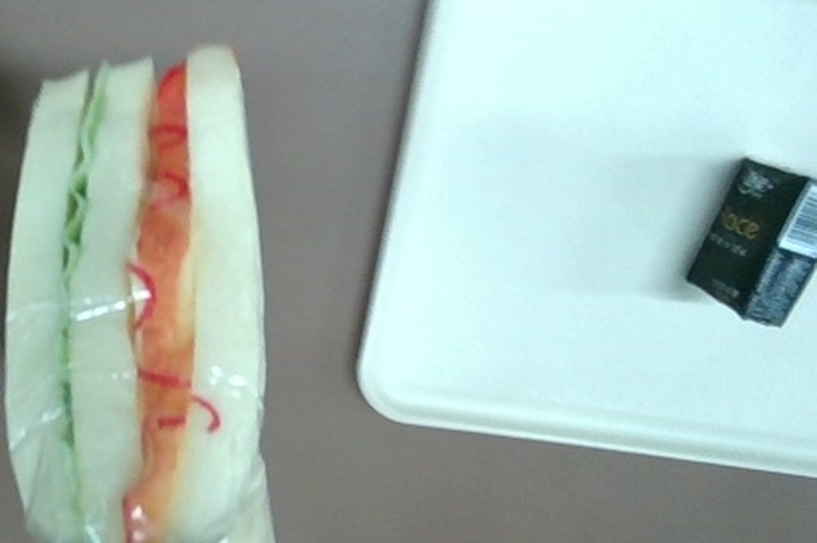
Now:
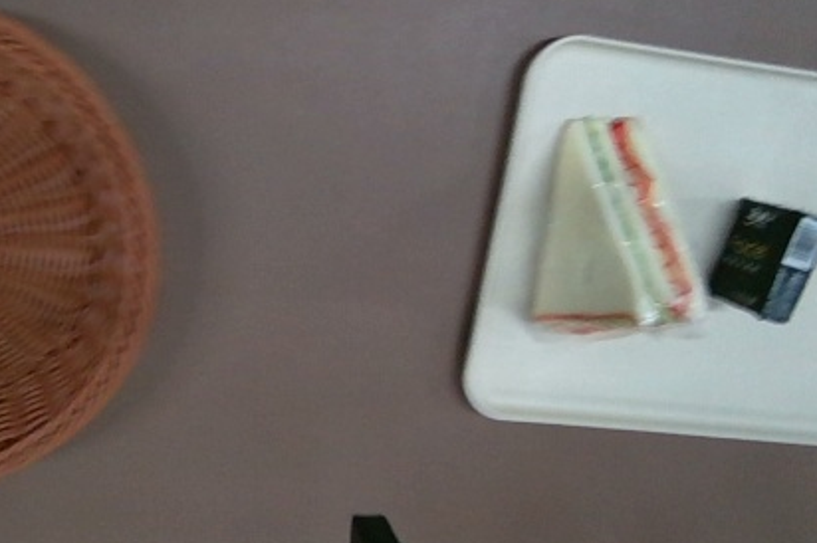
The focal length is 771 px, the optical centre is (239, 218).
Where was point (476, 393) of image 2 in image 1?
[375, 388]
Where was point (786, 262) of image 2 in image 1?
[784, 245]
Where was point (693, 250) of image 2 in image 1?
[666, 224]
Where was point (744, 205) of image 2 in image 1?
[744, 166]
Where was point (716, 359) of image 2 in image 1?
[697, 364]
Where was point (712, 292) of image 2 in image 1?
[688, 279]
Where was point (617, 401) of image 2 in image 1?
[562, 408]
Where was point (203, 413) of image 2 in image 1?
hidden
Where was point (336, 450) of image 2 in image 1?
hidden
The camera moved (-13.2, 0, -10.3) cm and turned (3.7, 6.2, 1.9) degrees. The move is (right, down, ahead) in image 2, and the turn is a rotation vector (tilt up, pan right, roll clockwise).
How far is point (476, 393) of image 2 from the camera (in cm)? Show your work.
Match in image 1: (375, 388)
Lens distortion: small
Without the rotation = (375, 388) rotated by (-3.7, -6.2, -1.9) degrees = (298, 435)
Parallax in x = 298 - 476 = -178 px
Pixels from centre = 298 - 239 = 59 px
Depth = (focal length * move right - pixels from centre * move ahead) / parallax = (771 * (-13.2) - 59 * (-10.3)) / (-178) = (-10177.2 - (-607.7)) / (-178) = -9569.5 / (-178) = 53.8 cm
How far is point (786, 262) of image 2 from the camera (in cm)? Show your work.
Match in image 1: (784, 245)
Lens distortion: small
Without the rotation = (784, 245) rotated by (-3.7, -6.2, -1.9) degrees = (670, 276)
Parallax in x = 670 - 786 = -116 px
Pixels from centre = 670 - 239 = 431 px
Depth = (focal length * move right - pixels from centre * move ahead) / parallax = (771 * (-13.2) - 431 * (-10.3)) / (-116) = (-10177.2 - (-4439.3)) / (-116) = -5737.9 / (-116) = 49.5 cm
